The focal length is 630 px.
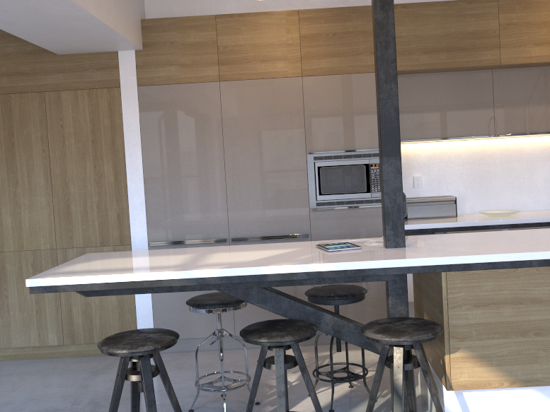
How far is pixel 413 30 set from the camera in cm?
447

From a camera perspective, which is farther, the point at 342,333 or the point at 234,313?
the point at 234,313

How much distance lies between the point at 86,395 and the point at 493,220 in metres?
3.03

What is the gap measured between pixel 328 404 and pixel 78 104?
276cm

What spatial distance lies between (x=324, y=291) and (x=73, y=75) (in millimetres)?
2501

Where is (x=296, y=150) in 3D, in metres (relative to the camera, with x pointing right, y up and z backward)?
(0.16, 0.41, -4.57)

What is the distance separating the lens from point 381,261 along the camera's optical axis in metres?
2.83

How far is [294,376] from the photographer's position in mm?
4052

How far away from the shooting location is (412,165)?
5.13 metres

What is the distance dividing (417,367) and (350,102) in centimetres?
233

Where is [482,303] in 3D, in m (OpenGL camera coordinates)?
(0.94, -0.44, -2.83)

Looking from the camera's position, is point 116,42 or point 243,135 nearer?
point 116,42

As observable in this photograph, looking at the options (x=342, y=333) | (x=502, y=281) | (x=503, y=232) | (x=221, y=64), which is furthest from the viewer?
(x=221, y=64)

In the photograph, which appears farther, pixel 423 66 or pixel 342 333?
pixel 423 66

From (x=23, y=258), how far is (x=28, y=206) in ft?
1.29

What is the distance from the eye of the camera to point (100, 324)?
4726mm

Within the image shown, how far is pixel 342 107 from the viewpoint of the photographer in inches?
178

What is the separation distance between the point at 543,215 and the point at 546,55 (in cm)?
118

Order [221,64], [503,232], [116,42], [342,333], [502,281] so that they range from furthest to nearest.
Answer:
[221,64] → [116,42] → [503,232] → [342,333] → [502,281]

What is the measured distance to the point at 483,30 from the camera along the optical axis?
4.45 metres

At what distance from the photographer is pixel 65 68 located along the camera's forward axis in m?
4.60

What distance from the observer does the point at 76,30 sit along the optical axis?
3.84m

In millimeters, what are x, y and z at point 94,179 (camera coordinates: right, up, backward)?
(-1324, 198, -4651)
